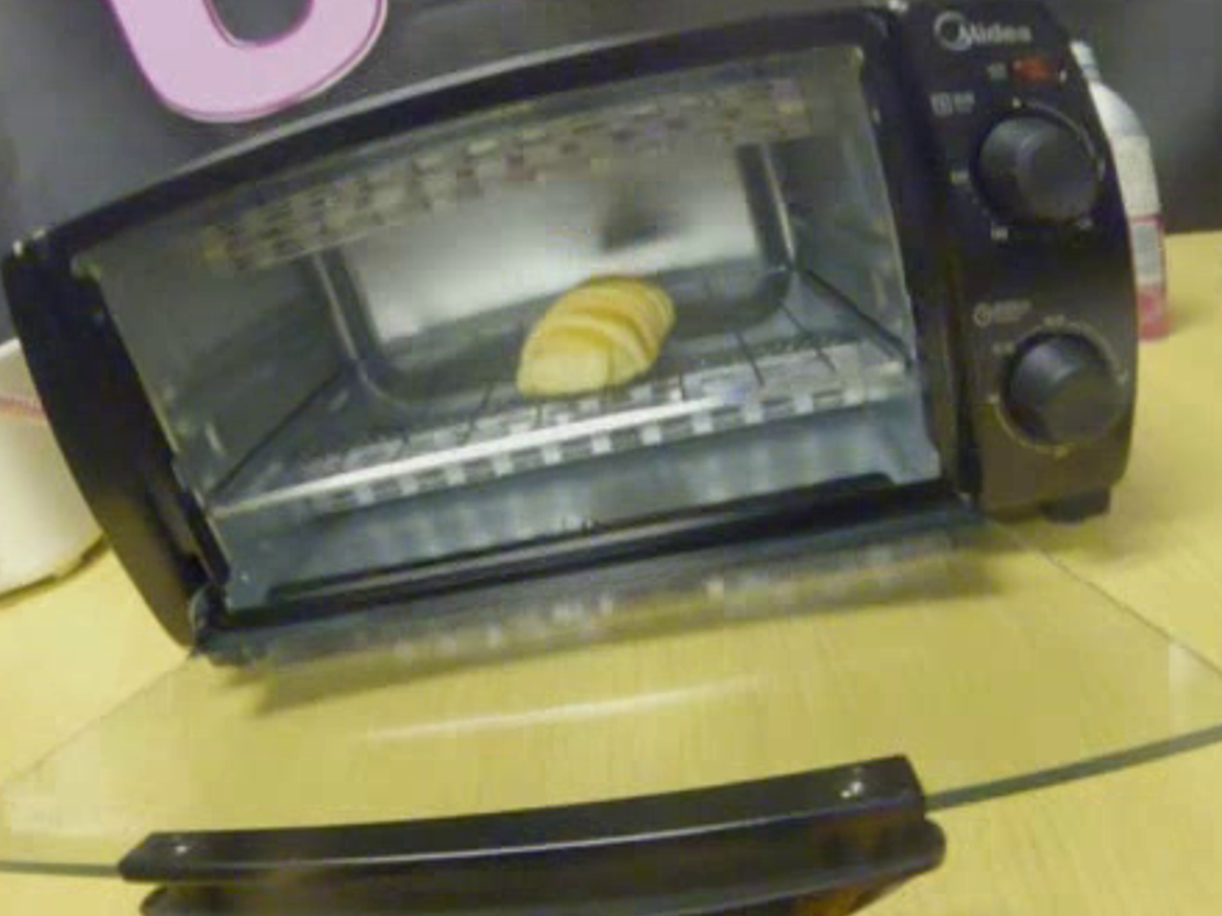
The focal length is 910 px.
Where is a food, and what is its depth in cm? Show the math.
Location: (605, 327)
Edges: (527, 336), (663, 336)
Size in the image = 663 - 527 = 136 px
Actual size ≈ 4.9 cm
Depth = focal length * actual size / size in the image = 910 * 4.9 / 136 = 32.8 cm
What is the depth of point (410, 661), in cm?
31.4
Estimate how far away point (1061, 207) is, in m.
0.193
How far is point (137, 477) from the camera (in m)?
0.284
